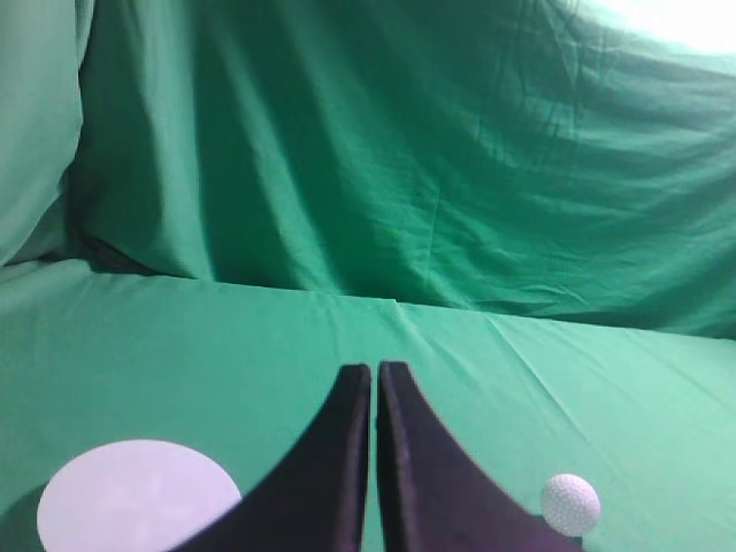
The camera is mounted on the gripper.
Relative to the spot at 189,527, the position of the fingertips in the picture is higher.
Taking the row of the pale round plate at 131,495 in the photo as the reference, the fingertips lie above it.
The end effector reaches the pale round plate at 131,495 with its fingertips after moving 15.0 centimetres left, 19.2 centimetres down and 17.5 centimetres forward.
